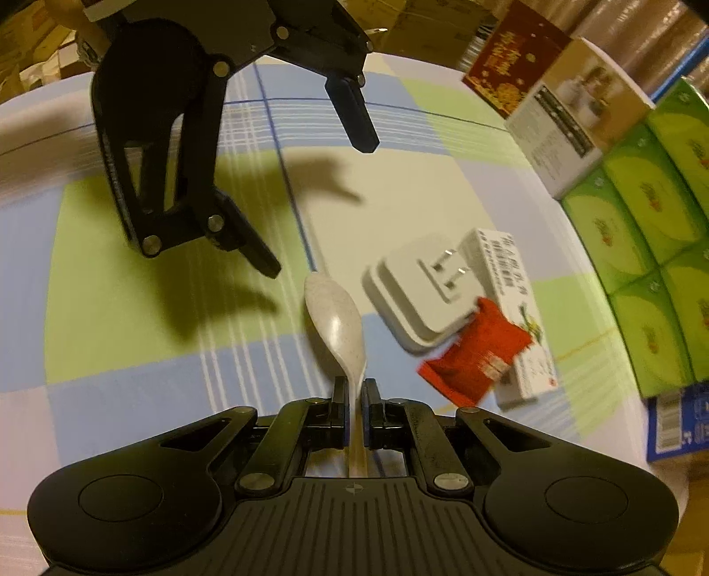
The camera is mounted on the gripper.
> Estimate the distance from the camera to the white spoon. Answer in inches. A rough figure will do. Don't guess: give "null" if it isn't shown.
6 inches
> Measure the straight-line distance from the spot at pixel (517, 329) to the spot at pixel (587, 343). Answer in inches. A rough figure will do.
6 inches
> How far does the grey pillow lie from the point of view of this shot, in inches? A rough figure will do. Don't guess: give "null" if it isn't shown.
null
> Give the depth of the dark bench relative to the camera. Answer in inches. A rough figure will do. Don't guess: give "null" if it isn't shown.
null
